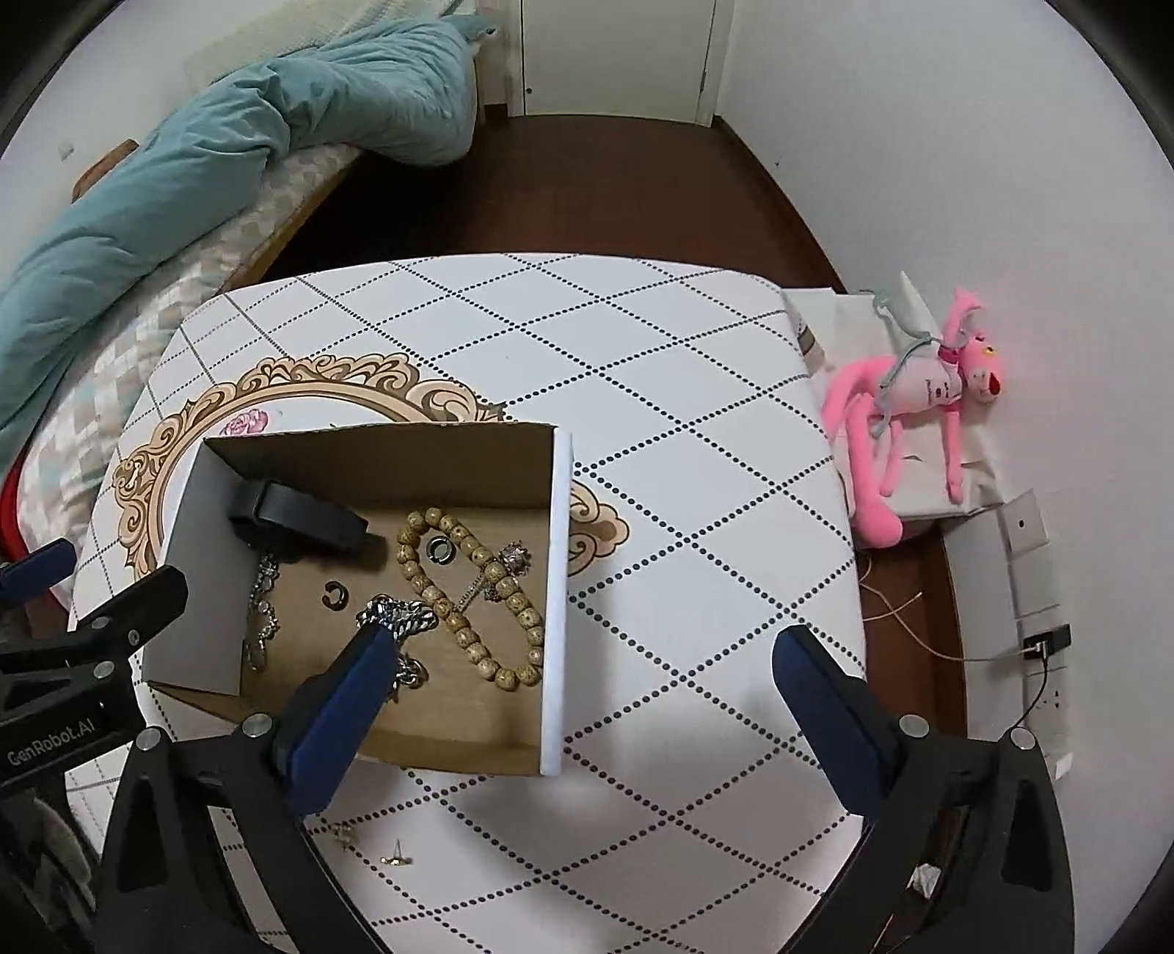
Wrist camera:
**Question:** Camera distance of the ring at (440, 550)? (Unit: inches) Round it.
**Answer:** 8 inches.

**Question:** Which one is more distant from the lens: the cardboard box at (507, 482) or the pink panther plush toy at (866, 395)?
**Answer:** The pink panther plush toy.

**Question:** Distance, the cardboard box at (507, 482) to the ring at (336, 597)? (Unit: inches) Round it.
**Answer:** 4 inches.

